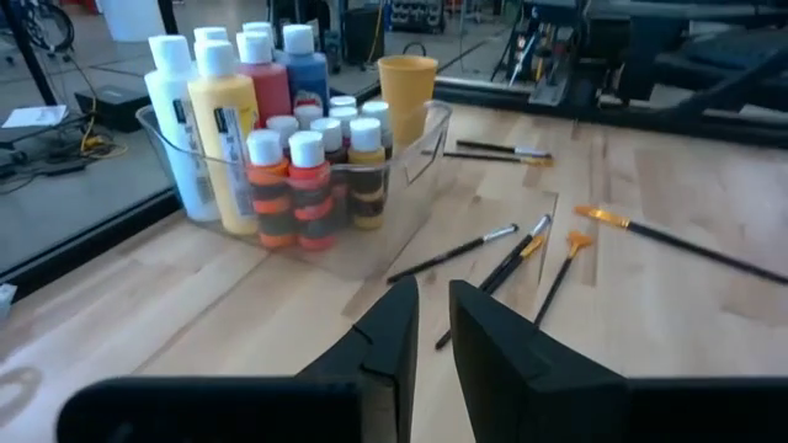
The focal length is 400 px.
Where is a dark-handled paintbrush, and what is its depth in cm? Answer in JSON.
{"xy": [589, 211], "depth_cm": 42.8}
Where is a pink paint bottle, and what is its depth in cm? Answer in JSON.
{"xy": [266, 73], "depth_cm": 34.4}
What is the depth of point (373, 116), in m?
0.378
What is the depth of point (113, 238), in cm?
37.0
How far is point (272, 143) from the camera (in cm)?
31.9
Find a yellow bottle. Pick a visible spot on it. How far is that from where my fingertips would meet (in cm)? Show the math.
Where the fingertips would meet: pixel (434, 294), depth ≈ 11.0 cm
Yellow bottle: pixel (223, 87), depth ≈ 30.6 cm
Forward = object depth - fingertip depth = 30.6 - 11.0 = 19.6 cm
Right of the fingertips ≈ -14.5 cm
Down from the fingertips ≈ -12.5 cm
Straight-line distance = √(forward² + right² + down²) = √(19.6² + (-14.5)² + (-12.5)²) = 27.4 cm
